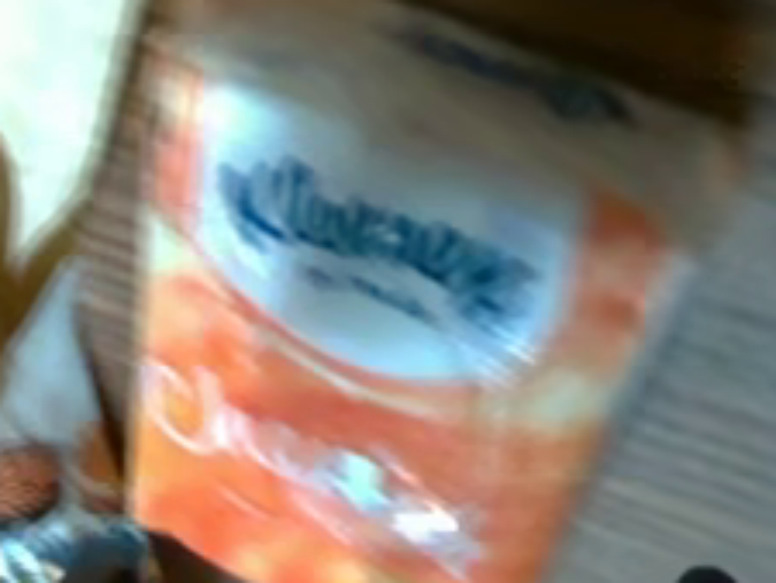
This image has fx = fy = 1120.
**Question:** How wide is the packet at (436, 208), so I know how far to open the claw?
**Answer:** Roughly 2 inches.

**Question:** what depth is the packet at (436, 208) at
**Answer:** Roughly 4 inches.

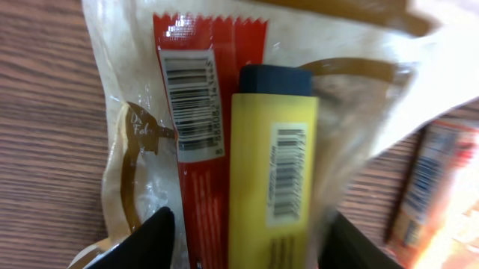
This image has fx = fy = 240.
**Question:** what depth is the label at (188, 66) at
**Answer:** Roughly 3 inches.

